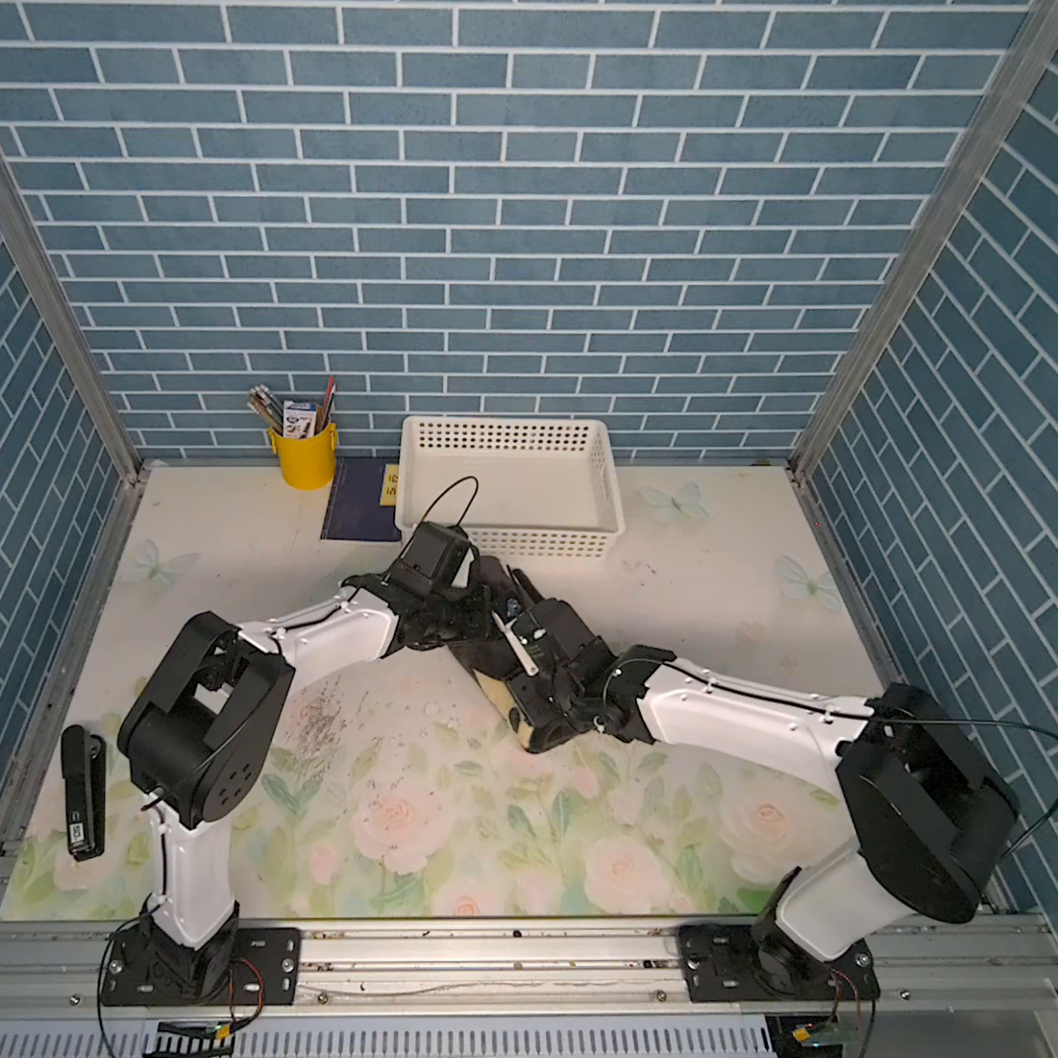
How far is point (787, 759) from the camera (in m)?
0.518
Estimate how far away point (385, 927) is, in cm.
78.2
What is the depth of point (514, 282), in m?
0.999
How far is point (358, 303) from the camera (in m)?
1.031
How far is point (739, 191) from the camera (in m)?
0.904
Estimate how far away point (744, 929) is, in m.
0.771
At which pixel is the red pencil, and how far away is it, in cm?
(331, 388), 112.8 cm
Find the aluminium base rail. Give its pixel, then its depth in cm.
(587, 1006), 73.2 cm
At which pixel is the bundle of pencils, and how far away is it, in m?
(259, 399), 1.074 m
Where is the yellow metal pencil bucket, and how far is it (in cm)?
(307, 463), 116.5 cm
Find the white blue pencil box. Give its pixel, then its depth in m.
(300, 418), 1.070 m
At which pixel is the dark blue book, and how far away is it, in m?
(357, 479), 1.197 m
